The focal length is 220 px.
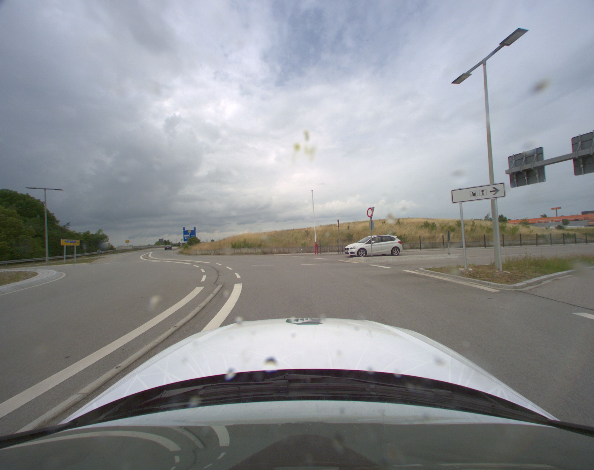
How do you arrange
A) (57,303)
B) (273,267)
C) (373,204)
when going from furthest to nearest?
(373,204)
(273,267)
(57,303)

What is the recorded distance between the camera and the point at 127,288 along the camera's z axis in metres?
7.74

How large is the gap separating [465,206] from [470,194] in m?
0.55

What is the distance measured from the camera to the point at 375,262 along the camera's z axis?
12.8 metres

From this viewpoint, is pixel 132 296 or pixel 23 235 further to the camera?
pixel 23 235

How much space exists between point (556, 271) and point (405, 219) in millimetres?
42854

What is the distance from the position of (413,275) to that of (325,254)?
12.0 meters

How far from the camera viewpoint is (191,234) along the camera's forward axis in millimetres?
70072

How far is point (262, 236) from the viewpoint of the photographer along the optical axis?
33964mm

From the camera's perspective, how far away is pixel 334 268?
10.9m

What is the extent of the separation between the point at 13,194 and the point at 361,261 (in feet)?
216

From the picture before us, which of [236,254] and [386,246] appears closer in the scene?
[386,246]

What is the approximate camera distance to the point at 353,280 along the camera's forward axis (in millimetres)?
7561

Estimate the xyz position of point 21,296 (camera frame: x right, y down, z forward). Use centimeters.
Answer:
(-895, 199, 712)

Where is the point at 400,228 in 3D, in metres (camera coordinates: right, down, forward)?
(16.90, -0.92, 37.69)

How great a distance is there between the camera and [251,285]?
731 centimetres

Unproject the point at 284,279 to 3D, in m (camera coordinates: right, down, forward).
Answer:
(-0.63, 1.68, 8.24)

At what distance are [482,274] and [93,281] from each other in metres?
15.1

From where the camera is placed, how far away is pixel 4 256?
2967cm

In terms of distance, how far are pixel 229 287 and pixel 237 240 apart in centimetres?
2901

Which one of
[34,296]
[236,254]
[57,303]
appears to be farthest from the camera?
[236,254]

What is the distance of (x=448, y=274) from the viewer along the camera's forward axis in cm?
771
